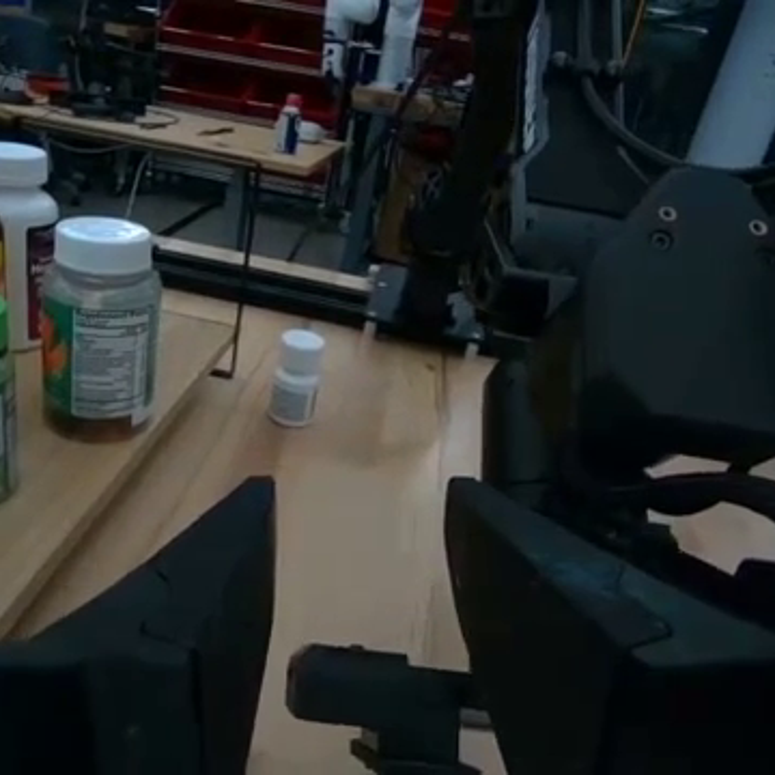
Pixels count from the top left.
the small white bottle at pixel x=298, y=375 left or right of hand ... Left
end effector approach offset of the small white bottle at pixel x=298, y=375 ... 0.40 m
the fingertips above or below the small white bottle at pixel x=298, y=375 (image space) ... Below
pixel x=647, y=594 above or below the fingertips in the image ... Below
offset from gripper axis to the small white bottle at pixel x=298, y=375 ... 0.02 m left, then 0.11 m down
